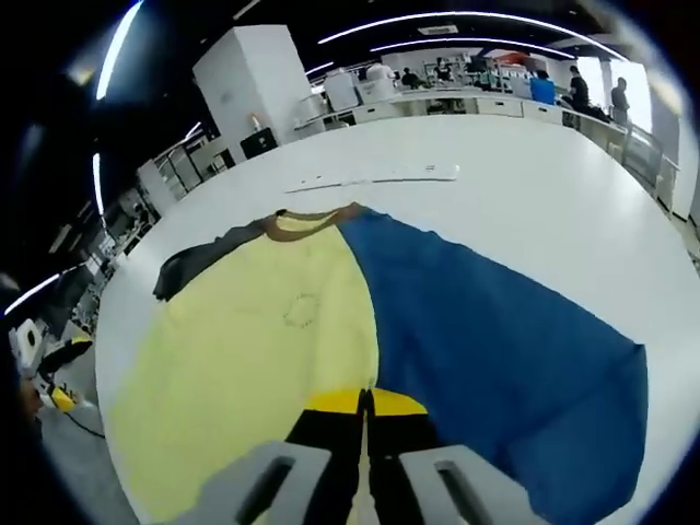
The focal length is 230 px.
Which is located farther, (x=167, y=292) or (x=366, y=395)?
(x=167, y=292)

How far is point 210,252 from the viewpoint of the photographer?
0.314m

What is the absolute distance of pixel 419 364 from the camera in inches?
4.95

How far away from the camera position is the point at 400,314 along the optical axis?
15.2cm

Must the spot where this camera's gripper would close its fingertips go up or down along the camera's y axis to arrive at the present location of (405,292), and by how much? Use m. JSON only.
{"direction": "up", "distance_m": 0.047}

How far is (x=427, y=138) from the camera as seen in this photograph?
0.440 metres

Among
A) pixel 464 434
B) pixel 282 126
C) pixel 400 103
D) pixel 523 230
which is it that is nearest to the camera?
pixel 464 434

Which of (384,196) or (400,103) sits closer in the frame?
(384,196)

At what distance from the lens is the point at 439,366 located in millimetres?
122

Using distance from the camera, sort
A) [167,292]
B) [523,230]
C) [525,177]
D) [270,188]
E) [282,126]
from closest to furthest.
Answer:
[523,230] → [525,177] → [167,292] → [270,188] → [282,126]

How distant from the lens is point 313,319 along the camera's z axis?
170mm

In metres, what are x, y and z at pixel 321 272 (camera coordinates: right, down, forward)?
(-0.036, -0.007, 0.203)

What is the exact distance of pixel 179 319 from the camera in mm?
221

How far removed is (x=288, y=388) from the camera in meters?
0.136

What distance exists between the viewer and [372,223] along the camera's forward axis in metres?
0.233

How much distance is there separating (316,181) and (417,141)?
0.799 ft

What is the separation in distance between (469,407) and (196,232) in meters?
0.621

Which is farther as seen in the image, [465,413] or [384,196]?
[384,196]

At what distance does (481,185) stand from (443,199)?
6.5 centimetres

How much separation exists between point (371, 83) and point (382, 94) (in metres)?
0.149

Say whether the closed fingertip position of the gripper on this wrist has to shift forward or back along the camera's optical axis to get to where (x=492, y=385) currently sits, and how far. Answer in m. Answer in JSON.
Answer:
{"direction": "back", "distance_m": 0.023}

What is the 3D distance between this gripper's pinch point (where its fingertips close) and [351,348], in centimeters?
2.6

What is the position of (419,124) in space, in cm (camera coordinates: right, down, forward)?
(17.8, -48.0, 57.0)

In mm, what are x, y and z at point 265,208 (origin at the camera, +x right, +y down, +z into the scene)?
(-175, -133, 381)

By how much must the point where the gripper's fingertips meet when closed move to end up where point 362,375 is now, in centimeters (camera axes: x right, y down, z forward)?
(-1.0, 0.0, 0.0)

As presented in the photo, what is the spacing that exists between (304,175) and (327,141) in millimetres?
333

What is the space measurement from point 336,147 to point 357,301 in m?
0.564
